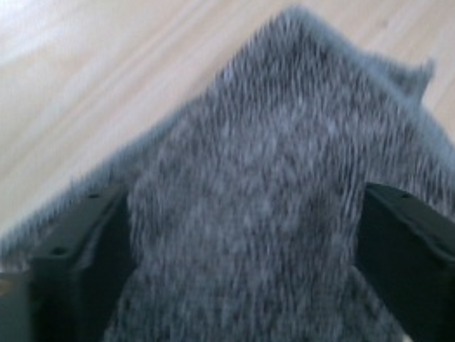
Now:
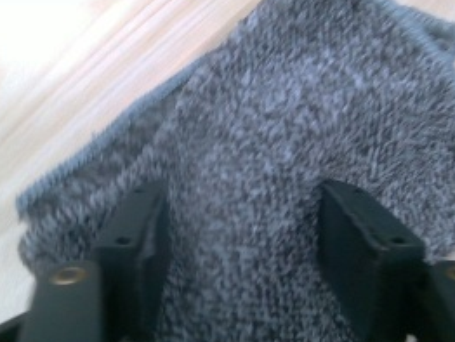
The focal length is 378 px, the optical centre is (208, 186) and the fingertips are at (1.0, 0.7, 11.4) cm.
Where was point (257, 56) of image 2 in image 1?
[235, 108]
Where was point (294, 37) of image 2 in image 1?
[268, 88]
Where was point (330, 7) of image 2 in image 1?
[301, 59]
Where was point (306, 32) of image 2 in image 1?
[279, 83]
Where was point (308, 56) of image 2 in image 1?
[282, 106]
